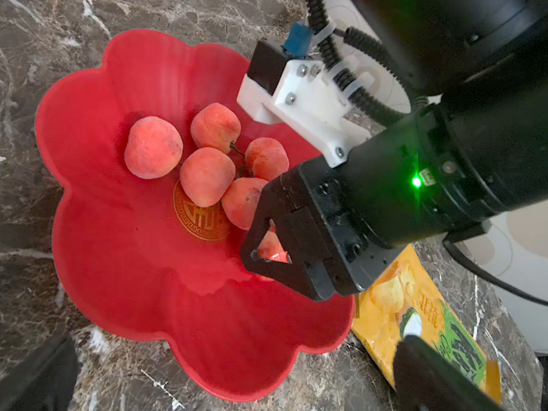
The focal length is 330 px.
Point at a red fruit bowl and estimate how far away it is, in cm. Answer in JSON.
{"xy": [156, 279], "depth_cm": 21.5}
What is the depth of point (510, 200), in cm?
12.9
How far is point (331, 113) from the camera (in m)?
0.203
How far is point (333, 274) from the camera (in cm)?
16.2
